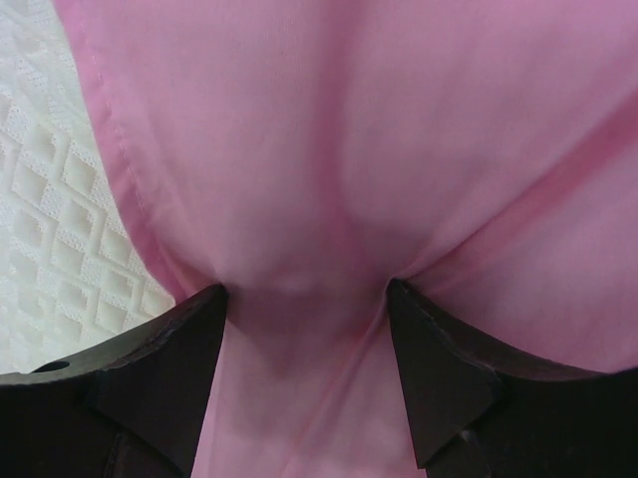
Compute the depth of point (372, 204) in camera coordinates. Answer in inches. 5.3
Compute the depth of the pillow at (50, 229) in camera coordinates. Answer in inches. 5.7
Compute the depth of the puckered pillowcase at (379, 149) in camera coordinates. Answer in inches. 5.1
